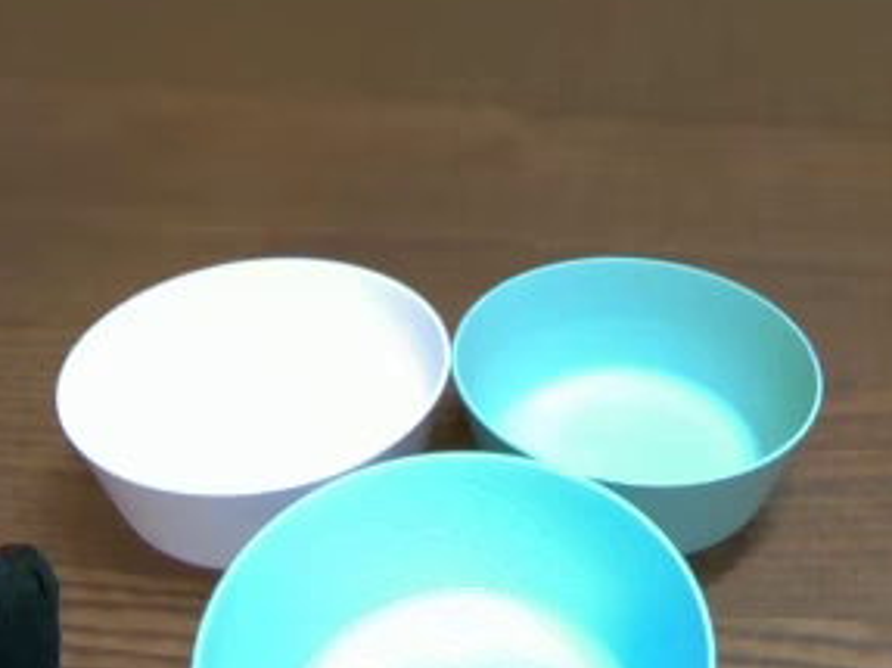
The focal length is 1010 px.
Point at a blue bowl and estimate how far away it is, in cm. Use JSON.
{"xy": [452, 647], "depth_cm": 27.8}
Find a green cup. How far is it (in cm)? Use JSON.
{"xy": [638, 374], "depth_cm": 38.6}
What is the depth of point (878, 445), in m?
0.369
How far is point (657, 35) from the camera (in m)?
0.595
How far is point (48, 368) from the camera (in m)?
0.388
